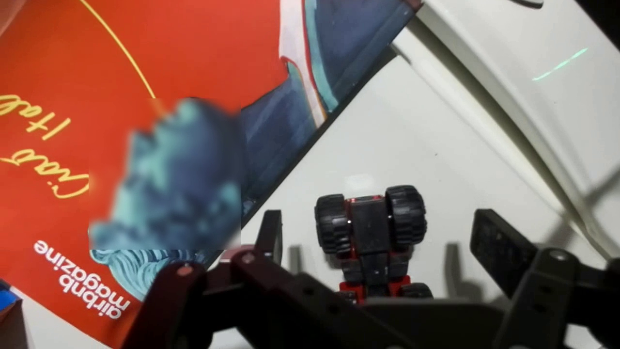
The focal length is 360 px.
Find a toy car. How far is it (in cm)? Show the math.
Location: (371, 227)
Edges: (322, 249), (421, 241)
Span in pixels = √((421 − 322)² + (249 − 241)²) = 99 px
Physical span ≈ 5.0 cm
Depth = focal length × physical span ÷ span in pixels = 360 × 5.0 ÷ 99 = 18.2 cm
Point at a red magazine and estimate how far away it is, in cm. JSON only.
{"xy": [173, 98], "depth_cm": 19.0}
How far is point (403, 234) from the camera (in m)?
0.177
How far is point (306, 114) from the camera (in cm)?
18.9
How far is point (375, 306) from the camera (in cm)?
9.5
